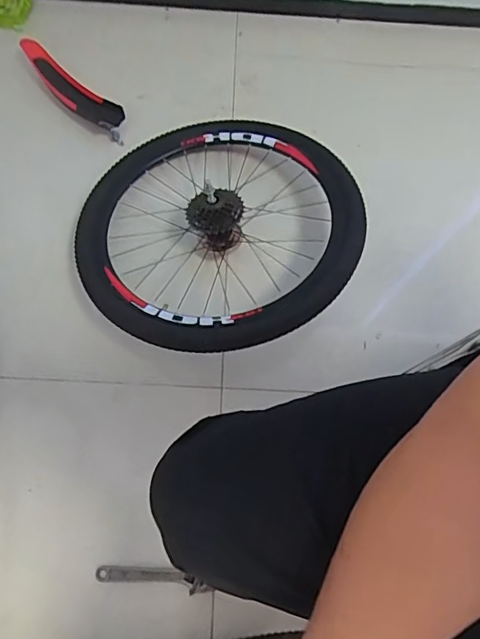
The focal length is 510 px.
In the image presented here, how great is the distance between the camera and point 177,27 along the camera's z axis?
1.052 m

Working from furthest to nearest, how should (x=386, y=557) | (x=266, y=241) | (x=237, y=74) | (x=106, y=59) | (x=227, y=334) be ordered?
(x=237, y=74), (x=106, y=59), (x=266, y=241), (x=227, y=334), (x=386, y=557)

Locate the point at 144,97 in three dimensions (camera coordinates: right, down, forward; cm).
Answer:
(-19.7, -45.8, 103.1)

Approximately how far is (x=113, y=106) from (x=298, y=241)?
1.590 feet

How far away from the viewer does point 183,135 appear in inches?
38.24

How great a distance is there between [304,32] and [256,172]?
320 millimetres

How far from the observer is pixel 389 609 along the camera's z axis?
29.8 centimetres

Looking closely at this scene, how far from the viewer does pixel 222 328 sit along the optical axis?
2.636 ft

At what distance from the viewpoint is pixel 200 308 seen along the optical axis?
3.414 feet

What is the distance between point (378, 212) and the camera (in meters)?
1.735

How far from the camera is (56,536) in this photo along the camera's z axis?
817mm

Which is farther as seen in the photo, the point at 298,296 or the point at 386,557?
the point at 298,296

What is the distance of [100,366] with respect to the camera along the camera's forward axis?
905mm

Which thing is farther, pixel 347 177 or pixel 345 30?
pixel 345 30

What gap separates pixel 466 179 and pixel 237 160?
917 mm

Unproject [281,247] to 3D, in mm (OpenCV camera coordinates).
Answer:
(72, -125, 879)

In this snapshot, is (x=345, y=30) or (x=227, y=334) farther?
(x=345, y=30)

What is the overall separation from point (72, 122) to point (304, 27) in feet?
1.706

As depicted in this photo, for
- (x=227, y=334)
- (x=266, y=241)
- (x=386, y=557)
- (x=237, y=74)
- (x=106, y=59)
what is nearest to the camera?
(x=386, y=557)

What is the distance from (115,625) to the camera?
2.565ft

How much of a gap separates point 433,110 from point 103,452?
1149 mm

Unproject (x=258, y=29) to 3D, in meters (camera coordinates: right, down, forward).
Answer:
(0.039, -0.615, 1.061)

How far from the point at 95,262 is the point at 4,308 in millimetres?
283
